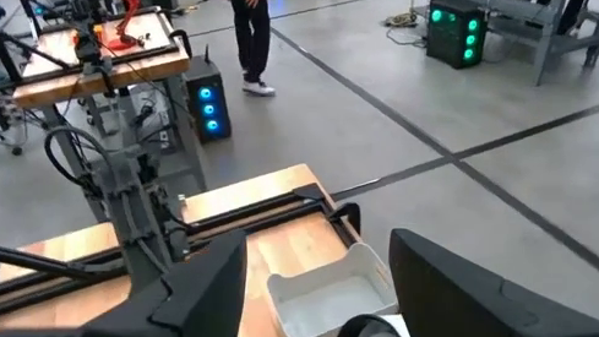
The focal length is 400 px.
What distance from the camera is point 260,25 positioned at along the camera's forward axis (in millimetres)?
3184

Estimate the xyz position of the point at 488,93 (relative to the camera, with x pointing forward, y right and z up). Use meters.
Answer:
(3.141, 1.463, 0.580)

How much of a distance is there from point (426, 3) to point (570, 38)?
211.9 centimetres

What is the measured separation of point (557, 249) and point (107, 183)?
6.676 ft

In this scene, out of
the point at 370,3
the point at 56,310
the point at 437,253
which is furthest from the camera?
the point at 370,3

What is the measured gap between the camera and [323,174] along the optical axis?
2.47m

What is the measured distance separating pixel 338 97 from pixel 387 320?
2919 millimetres

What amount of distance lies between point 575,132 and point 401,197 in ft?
4.39

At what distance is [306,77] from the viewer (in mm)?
3692

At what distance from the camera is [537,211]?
2.07 meters

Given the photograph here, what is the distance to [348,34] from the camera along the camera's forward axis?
4.59 meters

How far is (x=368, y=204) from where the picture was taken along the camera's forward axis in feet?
7.26

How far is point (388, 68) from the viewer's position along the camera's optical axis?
369.7 centimetres

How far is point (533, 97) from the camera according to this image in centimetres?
304.1

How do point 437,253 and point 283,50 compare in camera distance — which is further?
point 283,50

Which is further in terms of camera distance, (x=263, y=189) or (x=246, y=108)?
(x=246, y=108)

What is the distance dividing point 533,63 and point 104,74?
134.17 inches

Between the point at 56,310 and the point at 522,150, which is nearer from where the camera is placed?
the point at 56,310

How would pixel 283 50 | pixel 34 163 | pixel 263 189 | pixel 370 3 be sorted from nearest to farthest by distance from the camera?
pixel 263 189 < pixel 34 163 < pixel 283 50 < pixel 370 3

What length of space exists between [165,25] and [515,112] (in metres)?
2.44

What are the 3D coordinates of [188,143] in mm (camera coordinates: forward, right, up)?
(2192, -621, 136)

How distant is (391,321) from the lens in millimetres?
495

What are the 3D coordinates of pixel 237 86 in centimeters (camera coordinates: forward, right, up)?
(368.0, -58.1, 75.9)
